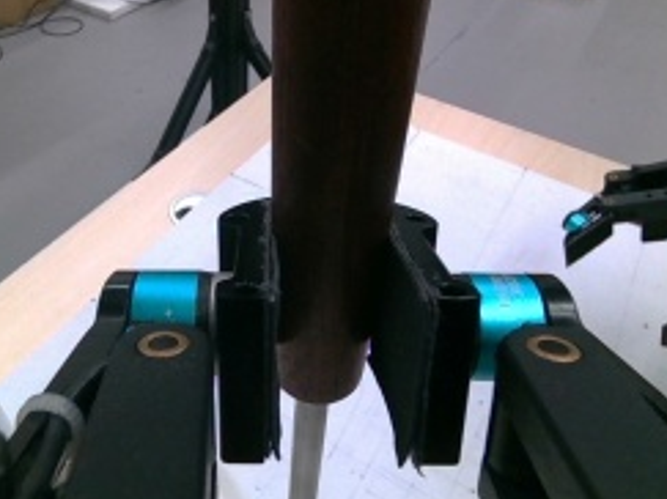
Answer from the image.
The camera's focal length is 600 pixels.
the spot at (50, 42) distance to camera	194 cm
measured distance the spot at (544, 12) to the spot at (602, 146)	92 cm
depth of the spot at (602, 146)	187 cm
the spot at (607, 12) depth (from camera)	256 cm
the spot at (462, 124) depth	75 cm
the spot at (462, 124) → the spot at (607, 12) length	222 cm
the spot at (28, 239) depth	133 cm
